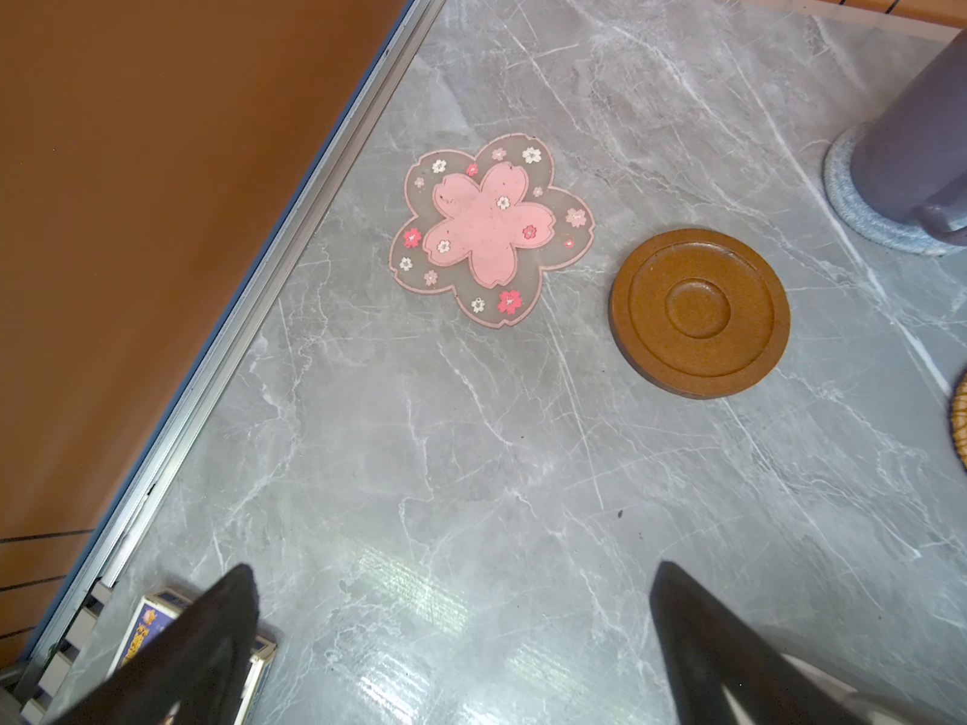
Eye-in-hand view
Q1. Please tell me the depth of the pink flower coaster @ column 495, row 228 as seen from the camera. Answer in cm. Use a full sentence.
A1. From the lens, the pink flower coaster @ column 495, row 228 is about 31.1cm away.

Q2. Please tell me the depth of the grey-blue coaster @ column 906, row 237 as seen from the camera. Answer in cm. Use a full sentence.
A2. From the lens, the grey-blue coaster @ column 906, row 237 is about 26.7cm away.

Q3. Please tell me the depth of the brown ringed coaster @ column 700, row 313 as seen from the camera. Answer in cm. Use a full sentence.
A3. From the lens, the brown ringed coaster @ column 700, row 313 is about 27.1cm away.

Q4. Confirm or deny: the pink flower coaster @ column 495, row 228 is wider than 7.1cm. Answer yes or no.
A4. yes

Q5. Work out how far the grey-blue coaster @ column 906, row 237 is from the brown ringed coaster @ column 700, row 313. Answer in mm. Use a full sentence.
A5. The distance from the grey-blue coaster @ column 906, row 237 to the brown ringed coaster @ column 700, row 313 is 141mm.

